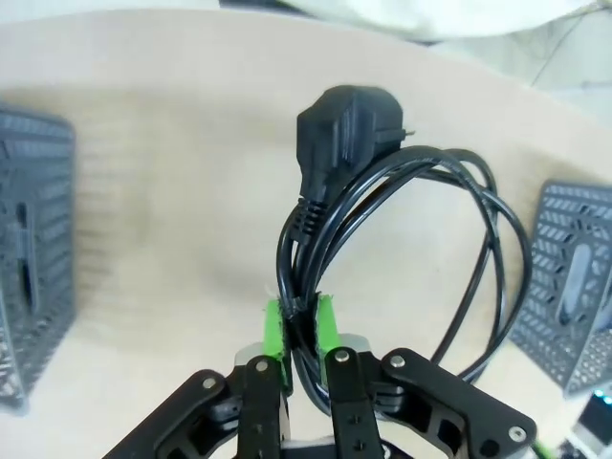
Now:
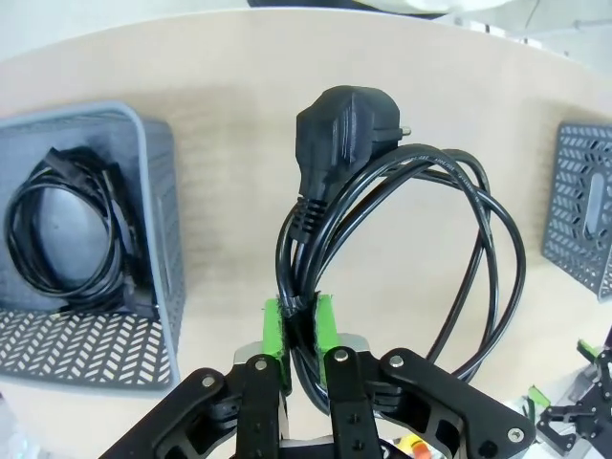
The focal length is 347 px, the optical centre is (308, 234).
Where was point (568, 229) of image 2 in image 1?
[539, 309]
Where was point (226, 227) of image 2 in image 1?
[117, 249]
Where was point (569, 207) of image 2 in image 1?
[544, 282]
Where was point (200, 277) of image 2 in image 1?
[89, 300]
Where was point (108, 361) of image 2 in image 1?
out of view
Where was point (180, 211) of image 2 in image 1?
[74, 223]
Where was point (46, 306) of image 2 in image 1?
out of view
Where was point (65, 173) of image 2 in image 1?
out of view
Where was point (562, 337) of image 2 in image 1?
hidden
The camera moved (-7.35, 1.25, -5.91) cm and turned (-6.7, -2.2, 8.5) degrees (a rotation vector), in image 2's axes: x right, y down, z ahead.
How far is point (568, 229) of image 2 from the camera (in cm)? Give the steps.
Same point in image 1: (539, 309)
Lens distortion: too large to triangulate
Estimated depth ≈ 36.4 cm
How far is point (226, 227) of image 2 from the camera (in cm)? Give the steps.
Same point in image 1: (117, 249)
Lens distortion: too large to triangulate
Estimated depth ≈ 34.0 cm
